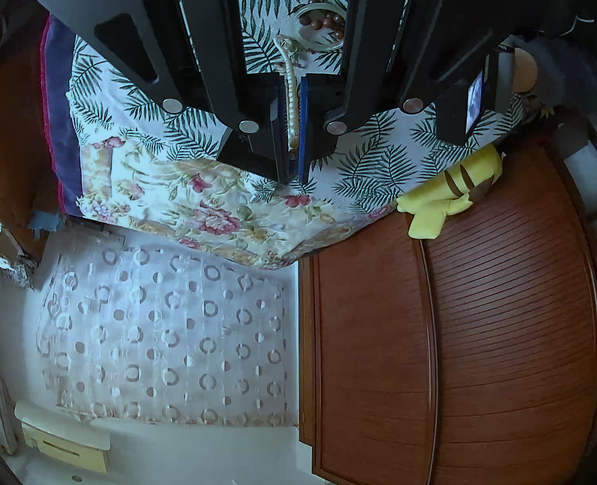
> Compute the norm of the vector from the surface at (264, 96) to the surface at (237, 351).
about 216.3 cm
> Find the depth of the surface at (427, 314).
about 83.5 cm
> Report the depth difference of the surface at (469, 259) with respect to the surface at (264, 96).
about 70.0 cm
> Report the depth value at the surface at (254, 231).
about 123.1 cm
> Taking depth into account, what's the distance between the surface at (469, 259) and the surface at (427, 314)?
about 27.1 cm
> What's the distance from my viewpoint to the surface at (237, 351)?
about 192.1 cm
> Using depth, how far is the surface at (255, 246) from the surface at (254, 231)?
about 14.9 cm
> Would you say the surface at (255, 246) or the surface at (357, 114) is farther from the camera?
the surface at (255, 246)
